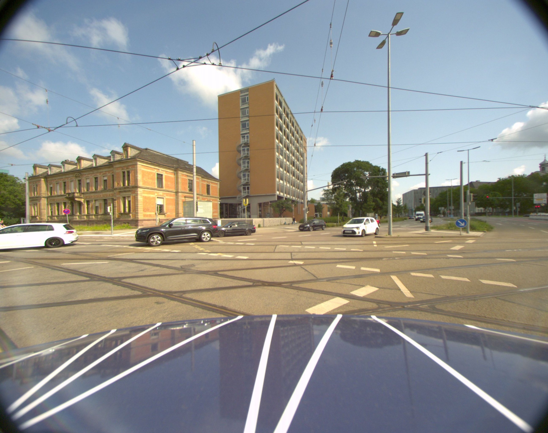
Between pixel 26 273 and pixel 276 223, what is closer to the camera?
pixel 26 273

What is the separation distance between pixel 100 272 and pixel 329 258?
7.66 meters

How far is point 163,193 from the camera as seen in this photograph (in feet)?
110

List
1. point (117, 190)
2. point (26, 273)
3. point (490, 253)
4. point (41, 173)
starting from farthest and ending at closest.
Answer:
point (41, 173) → point (117, 190) → point (490, 253) → point (26, 273)

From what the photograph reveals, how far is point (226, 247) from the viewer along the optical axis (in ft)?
36.0

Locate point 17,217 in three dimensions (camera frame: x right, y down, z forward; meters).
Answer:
(-63.25, -0.40, 47.18)

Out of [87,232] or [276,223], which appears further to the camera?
[276,223]

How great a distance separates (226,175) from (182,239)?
158ft

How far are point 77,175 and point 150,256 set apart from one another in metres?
43.4

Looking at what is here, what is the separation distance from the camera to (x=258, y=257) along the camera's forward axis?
26.2 feet

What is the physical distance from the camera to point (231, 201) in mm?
56536

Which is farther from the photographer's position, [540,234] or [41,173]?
[41,173]

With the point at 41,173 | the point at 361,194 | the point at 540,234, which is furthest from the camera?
the point at 361,194

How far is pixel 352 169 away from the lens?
59.4 m

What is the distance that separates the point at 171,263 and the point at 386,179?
5980 cm

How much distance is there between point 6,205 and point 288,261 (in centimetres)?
7292

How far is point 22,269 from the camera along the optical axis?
6637 millimetres

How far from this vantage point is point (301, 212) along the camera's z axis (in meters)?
52.1

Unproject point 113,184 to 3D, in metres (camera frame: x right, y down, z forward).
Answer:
(-26.50, -5.51, 31.51)

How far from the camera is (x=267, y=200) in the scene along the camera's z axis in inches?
2069

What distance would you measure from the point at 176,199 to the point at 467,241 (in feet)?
128

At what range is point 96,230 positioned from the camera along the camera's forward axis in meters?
25.9

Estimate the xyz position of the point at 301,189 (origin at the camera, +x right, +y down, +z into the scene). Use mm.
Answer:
(10694, -11641, 78351)
